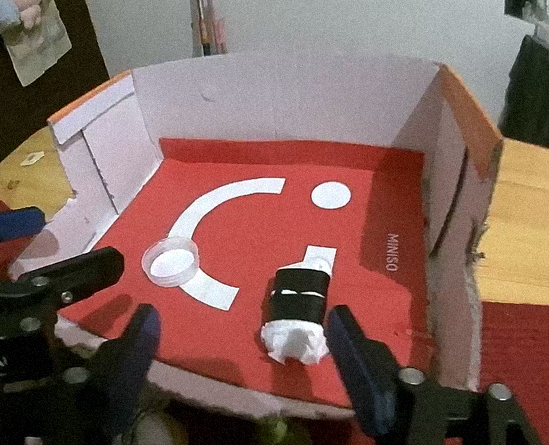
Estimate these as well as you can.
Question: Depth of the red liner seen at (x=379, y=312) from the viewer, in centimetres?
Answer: About 18.0 cm.

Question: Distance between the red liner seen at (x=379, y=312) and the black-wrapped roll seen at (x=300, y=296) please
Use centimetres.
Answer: About 5.1 cm.

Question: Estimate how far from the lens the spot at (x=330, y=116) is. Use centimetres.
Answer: About 25.8 cm.

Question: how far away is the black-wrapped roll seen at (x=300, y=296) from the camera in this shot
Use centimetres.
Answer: About 17.1 cm.

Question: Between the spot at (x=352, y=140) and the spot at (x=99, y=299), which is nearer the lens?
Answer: The spot at (x=99, y=299).

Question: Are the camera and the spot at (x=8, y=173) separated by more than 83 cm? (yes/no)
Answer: No.

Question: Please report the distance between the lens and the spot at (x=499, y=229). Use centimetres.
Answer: About 22.9 cm.

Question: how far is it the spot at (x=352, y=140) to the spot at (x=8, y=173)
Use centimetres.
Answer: About 53.8 cm.

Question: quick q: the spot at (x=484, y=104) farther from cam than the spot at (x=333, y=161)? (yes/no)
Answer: Yes.

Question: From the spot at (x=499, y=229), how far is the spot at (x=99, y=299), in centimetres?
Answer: About 32.2 cm.

